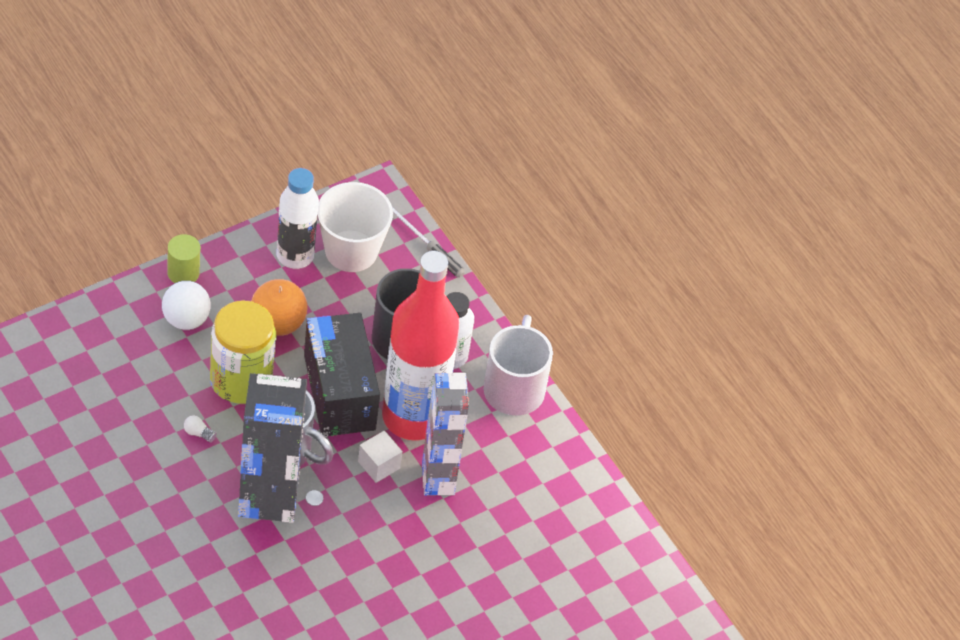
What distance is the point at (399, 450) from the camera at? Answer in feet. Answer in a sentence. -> From where the picture was taken, the point at (399, 450) is about 11.7 ft away.
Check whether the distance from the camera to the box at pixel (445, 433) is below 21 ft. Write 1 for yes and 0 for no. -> 1
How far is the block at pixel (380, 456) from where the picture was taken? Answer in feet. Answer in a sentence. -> The distance from the camera to the block at pixel (380, 456) comes out to 11.7 ft.
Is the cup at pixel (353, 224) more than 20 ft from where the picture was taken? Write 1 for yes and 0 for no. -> 0
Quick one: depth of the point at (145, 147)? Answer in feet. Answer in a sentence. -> In camera coordinates, the point at (145, 147) has a depth of 15.2 ft.
